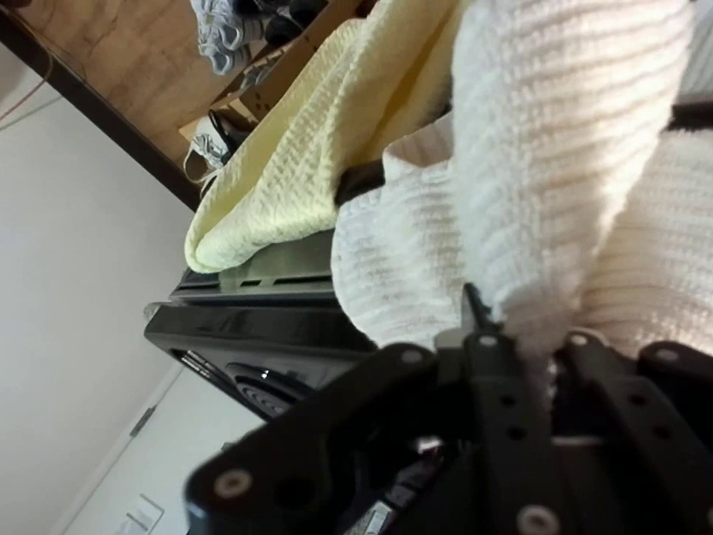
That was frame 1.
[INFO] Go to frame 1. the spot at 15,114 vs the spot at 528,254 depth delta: 7 ft
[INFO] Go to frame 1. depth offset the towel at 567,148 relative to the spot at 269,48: -4 ft
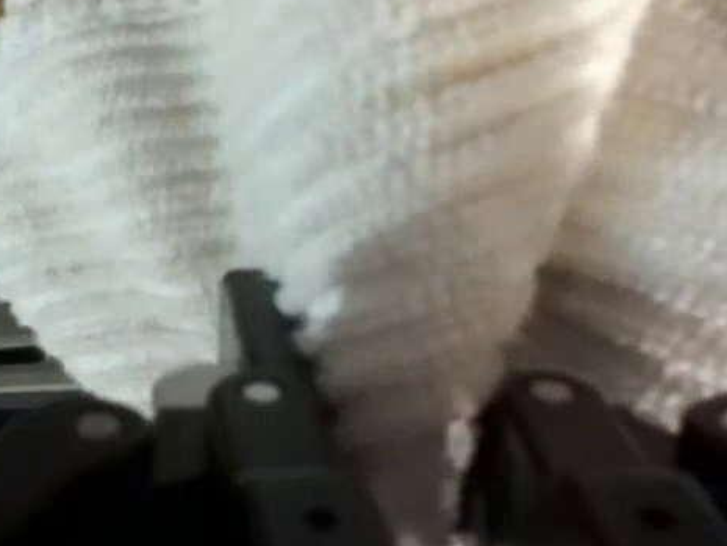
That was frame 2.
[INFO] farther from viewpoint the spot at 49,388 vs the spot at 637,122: the spot at 49,388
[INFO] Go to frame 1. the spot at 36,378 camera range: 7 ft
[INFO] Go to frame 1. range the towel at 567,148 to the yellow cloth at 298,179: 1 ft
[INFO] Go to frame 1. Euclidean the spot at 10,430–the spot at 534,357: 8 ft
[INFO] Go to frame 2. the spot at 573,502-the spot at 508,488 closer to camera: the spot at 573,502
